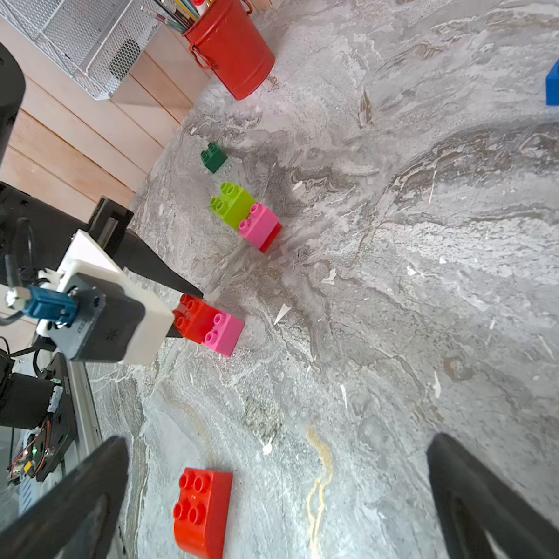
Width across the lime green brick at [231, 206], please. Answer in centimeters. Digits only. 3.3
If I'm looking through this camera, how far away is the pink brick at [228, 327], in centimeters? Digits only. 27.6
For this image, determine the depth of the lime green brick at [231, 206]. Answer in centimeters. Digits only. 27.9
